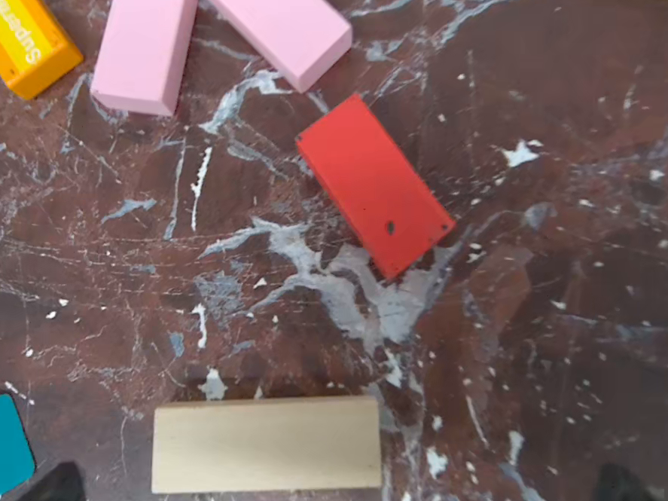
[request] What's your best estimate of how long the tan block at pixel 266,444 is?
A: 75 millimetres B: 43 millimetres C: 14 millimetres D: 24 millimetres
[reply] A
